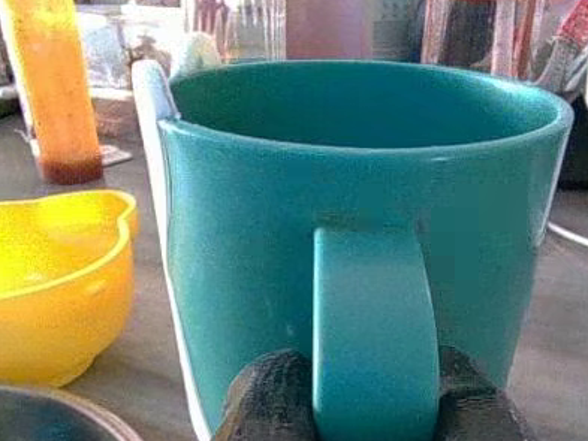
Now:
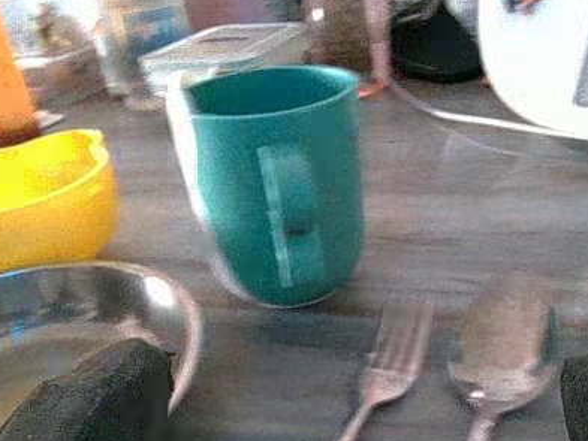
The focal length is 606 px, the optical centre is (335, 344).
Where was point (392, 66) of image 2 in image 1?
hidden
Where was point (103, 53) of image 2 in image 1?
hidden
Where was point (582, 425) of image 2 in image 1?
on the gripper
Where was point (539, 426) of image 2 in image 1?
out of view
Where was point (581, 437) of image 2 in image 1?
on the gripper
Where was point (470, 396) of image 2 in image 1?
out of view
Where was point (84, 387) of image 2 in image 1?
on the gripper
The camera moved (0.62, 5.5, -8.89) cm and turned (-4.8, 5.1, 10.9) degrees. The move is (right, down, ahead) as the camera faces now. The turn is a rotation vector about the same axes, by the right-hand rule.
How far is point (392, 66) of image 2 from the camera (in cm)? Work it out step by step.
Match in image 1: hidden, so can't triangulate
Estimated depth ~ 56.6 cm
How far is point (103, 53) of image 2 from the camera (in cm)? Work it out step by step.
Match in image 1: hidden, so can't triangulate
Estimated depth ~ 62.4 cm
